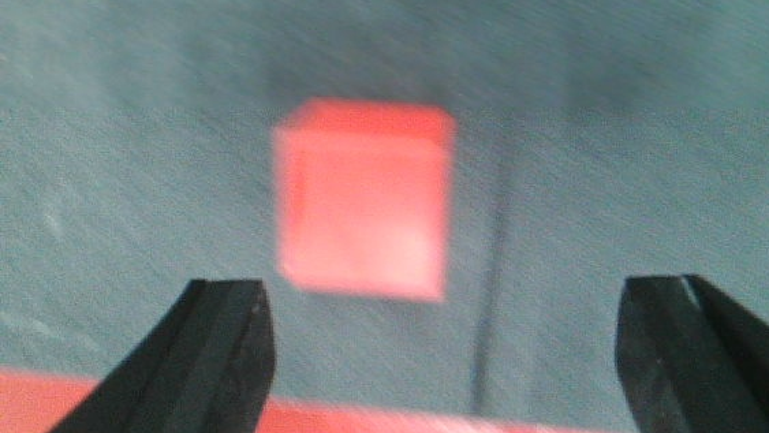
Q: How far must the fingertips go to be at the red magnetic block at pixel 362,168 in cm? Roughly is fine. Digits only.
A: 4
